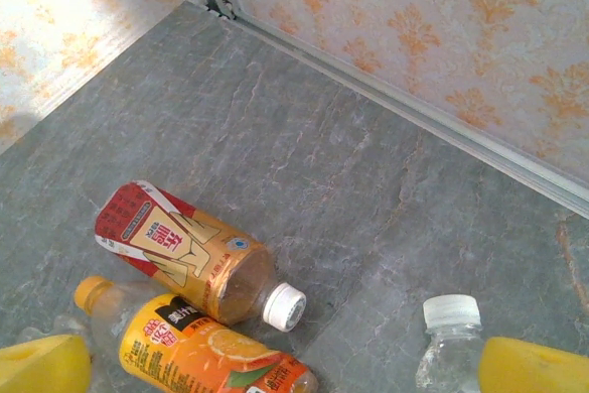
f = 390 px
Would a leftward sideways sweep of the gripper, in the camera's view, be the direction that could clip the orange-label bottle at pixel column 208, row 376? Yes
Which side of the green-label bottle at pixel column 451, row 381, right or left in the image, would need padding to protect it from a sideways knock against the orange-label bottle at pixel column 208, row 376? Left
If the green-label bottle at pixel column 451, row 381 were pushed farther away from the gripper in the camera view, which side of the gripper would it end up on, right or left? Right
